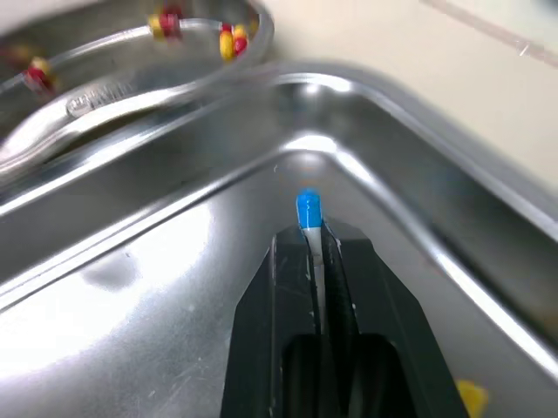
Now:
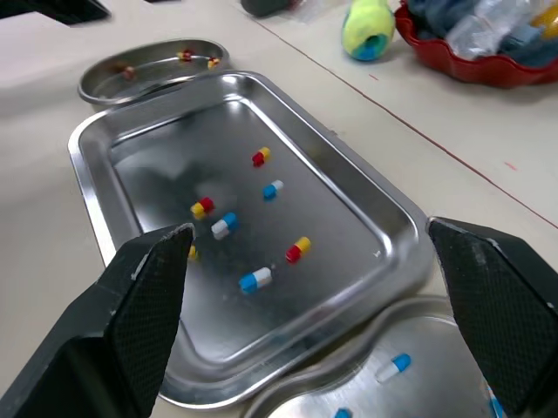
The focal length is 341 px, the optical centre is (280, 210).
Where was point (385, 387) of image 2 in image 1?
out of view
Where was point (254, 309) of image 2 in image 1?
out of view
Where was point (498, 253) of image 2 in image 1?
on the gripper
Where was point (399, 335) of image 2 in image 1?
out of view
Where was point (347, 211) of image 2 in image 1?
out of view
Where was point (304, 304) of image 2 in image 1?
out of view
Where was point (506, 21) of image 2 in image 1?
out of view
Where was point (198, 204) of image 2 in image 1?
out of view
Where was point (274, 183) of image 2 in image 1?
out of view
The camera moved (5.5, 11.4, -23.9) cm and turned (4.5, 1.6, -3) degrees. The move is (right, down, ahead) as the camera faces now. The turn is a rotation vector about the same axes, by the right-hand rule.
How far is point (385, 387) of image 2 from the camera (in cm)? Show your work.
Same point in image 1: out of view, so can't triangulate
Depth by eye ≈ 18.8 cm
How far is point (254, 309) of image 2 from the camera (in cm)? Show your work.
Same point in image 1: out of view, so can't triangulate
Depth by eye ≈ 22.6 cm
